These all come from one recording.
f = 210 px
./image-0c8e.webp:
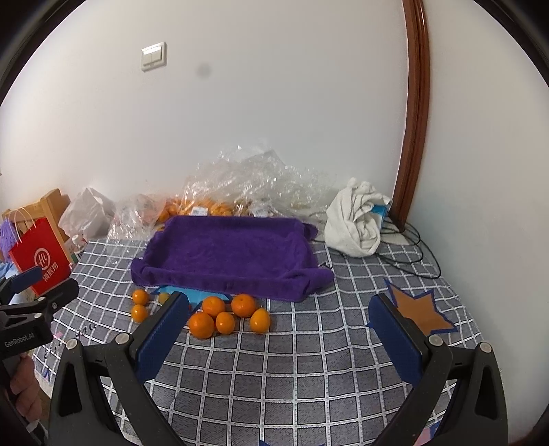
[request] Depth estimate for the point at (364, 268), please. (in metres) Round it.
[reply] 0.43 m
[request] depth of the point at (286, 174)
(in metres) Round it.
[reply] 0.56 m
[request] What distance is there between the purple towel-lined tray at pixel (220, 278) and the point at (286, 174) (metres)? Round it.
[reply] 0.33 m
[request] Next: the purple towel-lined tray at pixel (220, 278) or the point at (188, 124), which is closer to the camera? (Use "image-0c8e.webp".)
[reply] the purple towel-lined tray at pixel (220, 278)
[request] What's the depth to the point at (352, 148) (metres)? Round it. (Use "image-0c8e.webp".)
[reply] 0.58 m
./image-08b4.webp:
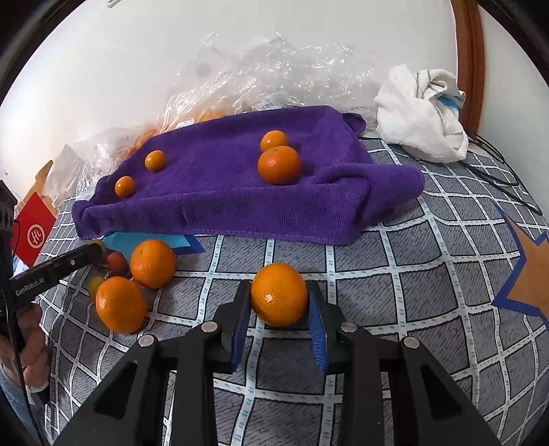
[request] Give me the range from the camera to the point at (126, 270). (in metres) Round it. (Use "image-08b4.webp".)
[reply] 0.16 m
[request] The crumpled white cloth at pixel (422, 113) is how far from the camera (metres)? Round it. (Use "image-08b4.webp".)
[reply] 0.16 m
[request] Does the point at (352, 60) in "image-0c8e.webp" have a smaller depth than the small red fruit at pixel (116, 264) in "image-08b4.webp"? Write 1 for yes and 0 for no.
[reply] 0
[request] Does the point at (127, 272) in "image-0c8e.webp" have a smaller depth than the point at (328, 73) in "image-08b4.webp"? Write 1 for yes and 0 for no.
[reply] 0
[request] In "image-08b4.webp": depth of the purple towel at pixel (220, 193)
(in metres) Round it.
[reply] 0.15 m
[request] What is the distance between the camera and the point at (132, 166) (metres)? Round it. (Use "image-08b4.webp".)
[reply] 0.28 m
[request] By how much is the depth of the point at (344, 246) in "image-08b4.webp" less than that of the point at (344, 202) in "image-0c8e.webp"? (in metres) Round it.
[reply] 0.34 m
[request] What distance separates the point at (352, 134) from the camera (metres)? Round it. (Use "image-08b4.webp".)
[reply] 0.20 m
